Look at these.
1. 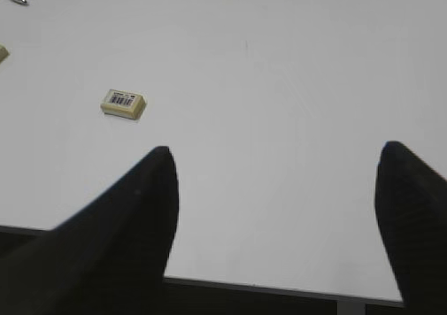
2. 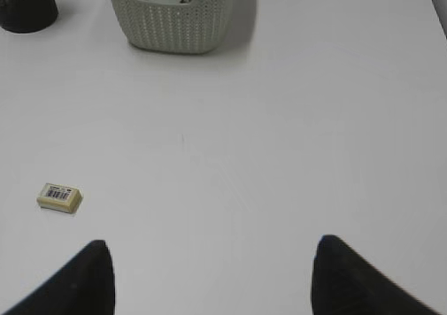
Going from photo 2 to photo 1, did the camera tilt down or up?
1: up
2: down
2
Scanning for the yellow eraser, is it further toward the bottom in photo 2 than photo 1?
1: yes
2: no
1
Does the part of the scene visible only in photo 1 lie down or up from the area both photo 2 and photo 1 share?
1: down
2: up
1
